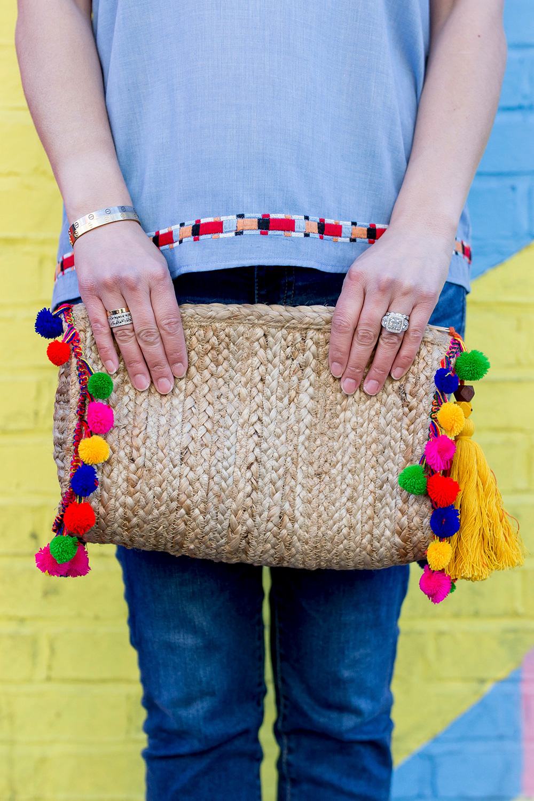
Operator: What distance separates the pom pom trim @ [78, 469] from the camera, in cm?
Robot: 70.3 cm
Operator: Give me the direct distance from the yellow tassel @ [480, 516] to the spot at pixel [384, 260]. (in cm)
Robot: 25.6 cm
Operator: In this picture, how far from the camera is the spot at pixel [438, 111], in cm?
Robot: 75.8 cm
Operator: How far back from the lens is the yellow tassel, in cm?
Robot: 72.1 cm
Operator: depth from camera for the straw clutch bag
(in cm)
Robot: 71.7 cm
